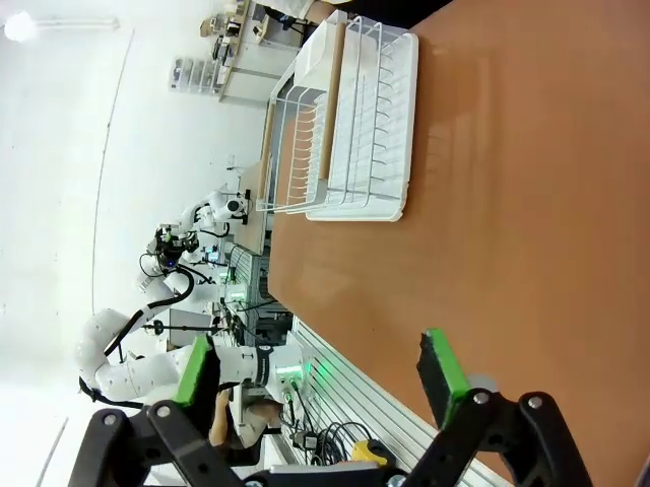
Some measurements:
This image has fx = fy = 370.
distance camera the spot at x=602, y=256
a: 0.8 feet
b: 0.5 feet
a
Distance from the spot at x=234, y=260 to the spot at x=248, y=110?
a: 11.6 feet
b: 23.7 feet
c: 5.6 feet
a
For this image, determine the depth of the spot at x=104, y=110.
a: 14.9 feet
b: 32.2 feet
a
From the camera's point of view, which is nearer: the spot at x=234, y=260 or the spot at x=40, y=400?
a: the spot at x=234, y=260
b: the spot at x=40, y=400
a
Of the spot at x=248, y=110 and the spot at x=366, y=28, is the latter farther from the camera?
a: Yes
b: No
b
How far does the spot at x=41, y=115 lie from the point of view of this shot?
a: 7.2 feet
b: 13.5 feet
b
The spot at x=41, y=115 from the spot at x=602, y=256, distance?
a: 12.5 feet
b: 20.8 feet
c: 7.5 feet
d: 34.6 feet
b
